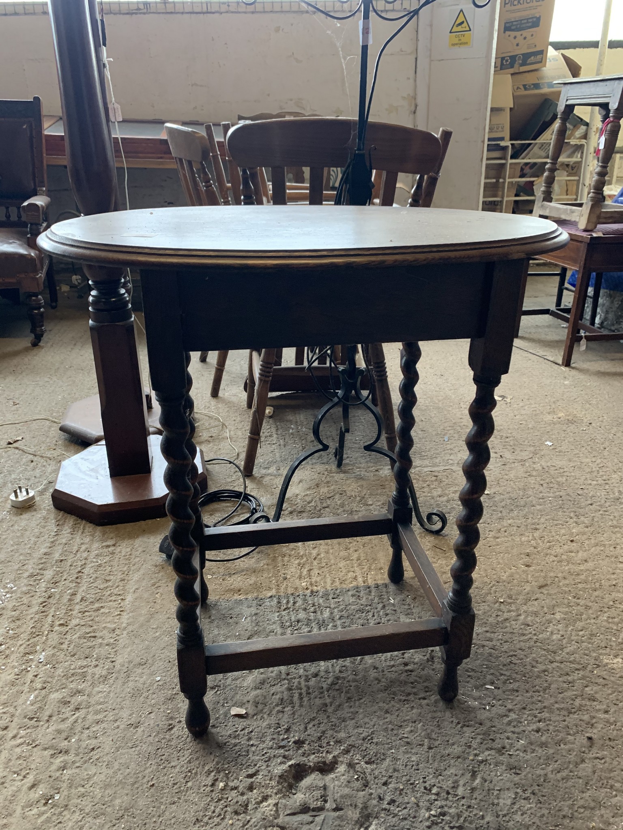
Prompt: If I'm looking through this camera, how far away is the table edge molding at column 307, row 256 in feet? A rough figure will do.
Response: The picture puts the table edge molding at column 307, row 256 at a depth of 3 feet.

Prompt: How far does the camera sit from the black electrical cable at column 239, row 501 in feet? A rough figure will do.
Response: The black electrical cable at column 239, row 501 appears at a camera distance of 6 feet.

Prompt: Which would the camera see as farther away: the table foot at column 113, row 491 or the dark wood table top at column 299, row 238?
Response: Of the pair the table foot at column 113, row 491 and the dark wood table top at column 299, row 238, the one farther out is the table foot.

